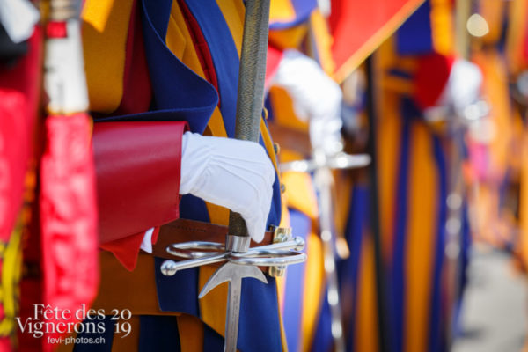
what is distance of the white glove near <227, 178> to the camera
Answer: 47.1 inches
